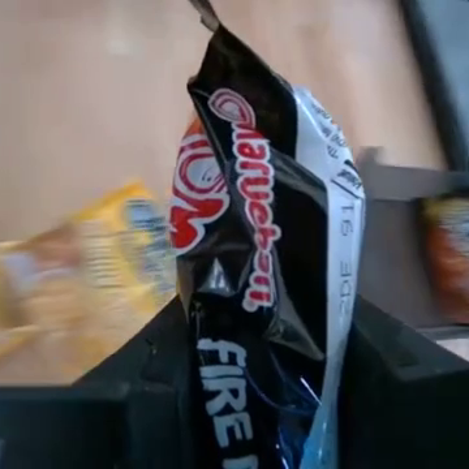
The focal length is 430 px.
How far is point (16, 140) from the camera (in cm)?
29.8
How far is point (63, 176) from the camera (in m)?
0.301
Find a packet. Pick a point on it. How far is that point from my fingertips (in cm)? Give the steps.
Where the fingertips would meet: pixel (246, 309), depth ≈ 10.9 cm
Packet: pixel (266, 210), depth ≈ 7.2 cm
Ahead = object depth − fingertip depth = 7.2 − 10.9 = -3.7 cm
Right of the fingertips ≈ 0.0 cm
Down from the fingertips ≈ -2.3 cm
Total distance = √(ahead² + right² + down²) = √((-3.7)² + 0.0² + (-2.3)²) = 4.4 cm
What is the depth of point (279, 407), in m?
0.069
